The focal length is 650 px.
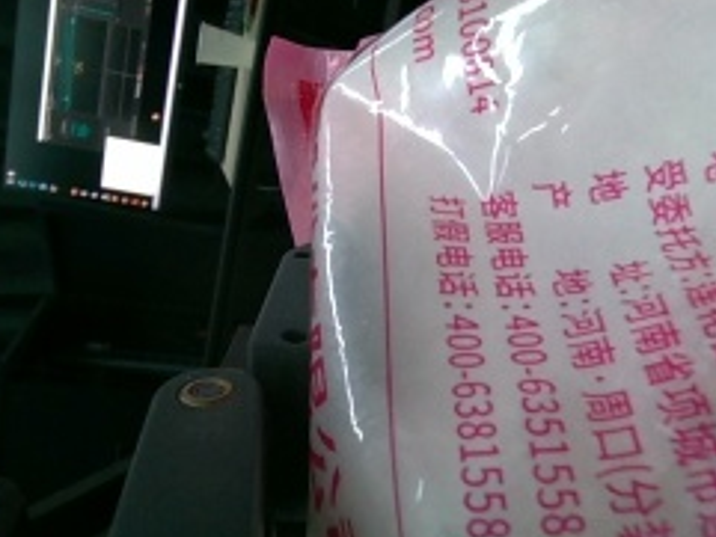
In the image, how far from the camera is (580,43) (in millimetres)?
88

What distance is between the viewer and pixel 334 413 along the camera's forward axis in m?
0.079

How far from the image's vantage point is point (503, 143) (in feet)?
0.299

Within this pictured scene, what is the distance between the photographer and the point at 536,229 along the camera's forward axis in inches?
3.43

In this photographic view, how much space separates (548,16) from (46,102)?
1.739 metres

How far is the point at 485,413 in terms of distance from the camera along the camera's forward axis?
76 millimetres

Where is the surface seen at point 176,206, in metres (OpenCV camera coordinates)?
(-0.462, -0.159, 1.702)

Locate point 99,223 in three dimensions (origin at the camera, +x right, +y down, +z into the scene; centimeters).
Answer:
(-70.6, -12.0, 182.6)

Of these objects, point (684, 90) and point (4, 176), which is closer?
point (684, 90)

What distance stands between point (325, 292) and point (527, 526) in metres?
0.039

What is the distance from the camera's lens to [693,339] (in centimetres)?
7.7

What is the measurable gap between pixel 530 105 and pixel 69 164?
5.656 ft

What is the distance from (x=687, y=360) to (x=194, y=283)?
1887 millimetres

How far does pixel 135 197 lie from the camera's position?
1678mm

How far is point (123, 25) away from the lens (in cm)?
158.5

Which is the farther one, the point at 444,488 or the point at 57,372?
the point at 57,372

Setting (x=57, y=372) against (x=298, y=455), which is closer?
(x=298, y=455)

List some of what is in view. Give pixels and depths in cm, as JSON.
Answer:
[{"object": "bag", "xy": [693, 327], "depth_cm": 7.8}]
